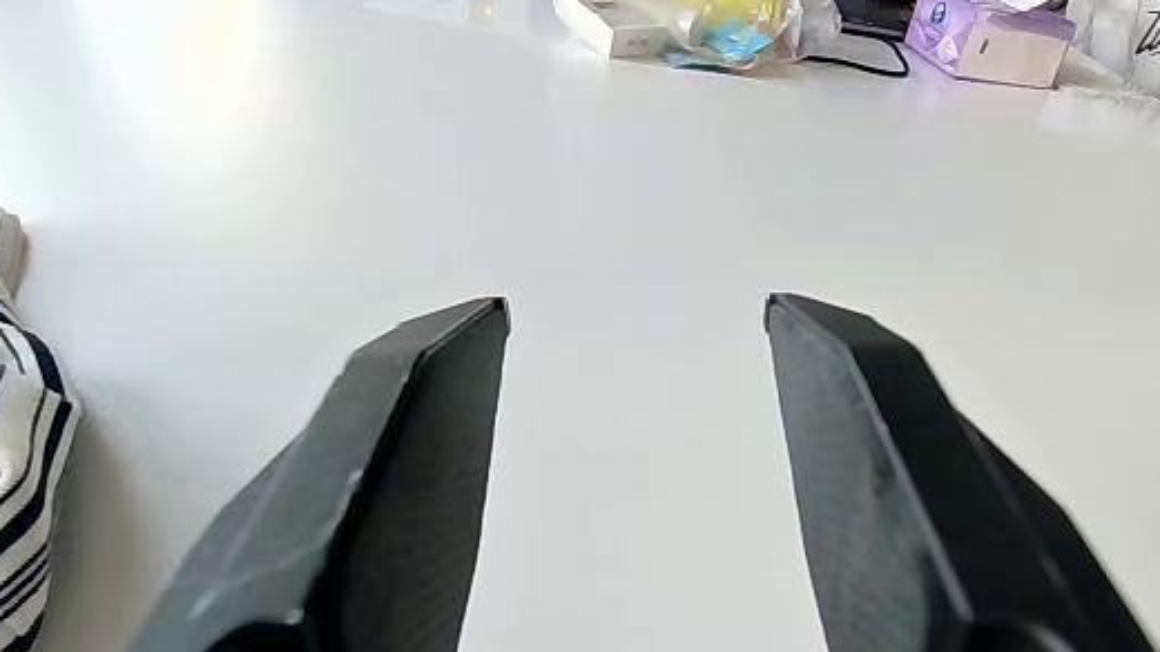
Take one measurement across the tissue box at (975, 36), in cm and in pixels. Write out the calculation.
Actual span ≈ 14.8 cm
Edges: (914, 19), (1060, 60)
Apparent span = √((1060 − 914)² + (60 − 19)²) = 152 px
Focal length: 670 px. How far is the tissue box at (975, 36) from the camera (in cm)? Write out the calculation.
Depth = focal length × actual span / apparent span = 670 × 14.8 / 152 = 65.2 cm
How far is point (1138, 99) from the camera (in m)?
0.678
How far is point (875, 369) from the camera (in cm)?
7.1
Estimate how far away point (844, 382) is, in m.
0.073
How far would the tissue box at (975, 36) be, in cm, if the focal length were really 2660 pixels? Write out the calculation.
Depth = focal length × actual span / apparent span = 2660 × 14.8 / 152 = 259.0 cm
